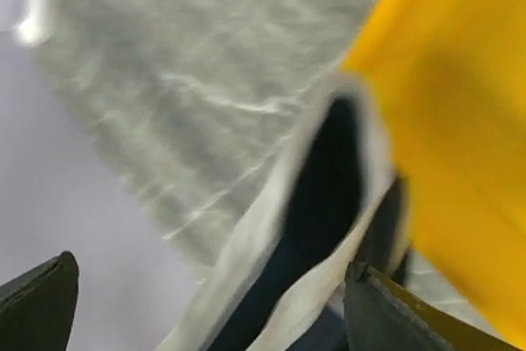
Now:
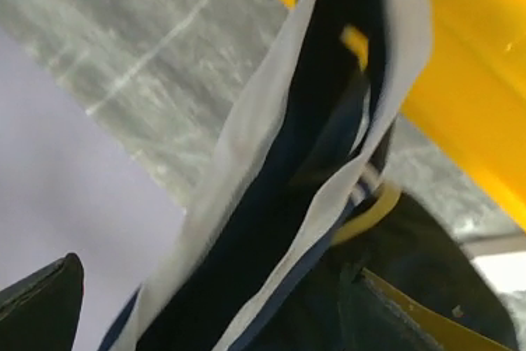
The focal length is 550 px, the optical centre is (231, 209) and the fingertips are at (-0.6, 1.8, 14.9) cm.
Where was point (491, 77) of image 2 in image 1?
[514, 231]
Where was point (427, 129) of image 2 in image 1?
[453, 280]
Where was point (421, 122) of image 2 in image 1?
[446, 271]
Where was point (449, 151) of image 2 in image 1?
[473, 300]
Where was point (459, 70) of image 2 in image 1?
[487, 225]
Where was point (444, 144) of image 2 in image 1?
[468, 294]
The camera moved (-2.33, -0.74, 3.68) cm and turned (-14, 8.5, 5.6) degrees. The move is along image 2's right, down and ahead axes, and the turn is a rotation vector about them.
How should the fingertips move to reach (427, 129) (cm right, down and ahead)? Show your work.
Same point in image 1: (453, 280)
Lens distortion: small
With the camera's turn undone = (453, 280) rotated by (14, -8.5, -5.6) degrees = (362, 128)
Disparity in x = 362 - 427 = -65 px
Pixels from centre = 362 - 231 = 131 px
Depth = (focal length · move right - pixels from centre · move ahead) / disparity = (550 · (-2.33) - 131 · 3.68) / (-65) = (-1281.5 - 482.08) / (-65) = -1763.58 / (-65) = 27.1 cm
Right of the camera = (x - centre x) · depth / focal length = (427 - 231) · 27.1 / 550 = 9.7 cm
Down from the camera = (y - centre y) · depth / focal length = (129 - 209) · 27.1 / 550 = -3.9 cm
Offset = (right, down, depth) - fingertips = (9.7, -3.9, 27.1) - (-0.6, 1.8, 14.9) = (10.3, -5.7, 12.2) cm
Is that point where the fingertips would close? no
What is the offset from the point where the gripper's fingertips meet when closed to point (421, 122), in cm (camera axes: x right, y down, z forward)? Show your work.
Same point in image 1: (446, 271)
Lens distortion: small
With the camera's turn undone = (446, 271) rotated by (14, -8.5, -5.6) degrees = (356, 119)
Disparity in x = 356 - 421 = -65 px
Pixels from centre = 356 - 231 = 125 px
Depth = (focal length · move right - pixels from centre · move ahead) / disparity = (550 · (-2.33) - 125 · 3.68) / (-65) = (-1281.5 - 460) / (-65) = -1741.5 / (-65) = 26.8 cm
Right of the camera = (x - centre x) · depth / focal length = (421 - 231) · 26.8 / 550 = 9.3 cm
Down from the camera = (y - centre y) · depth / focal length = (122 - 209) · 26.8 / 550 = -4.2 cm
Offset = (right, down, depth) - fingertips = (9.3, -4.2, 26.8) - (-0.6, 1.8, 14.9) = (9.9, -6.0, 11.9) cm
Is that point where the fingertips would close? no
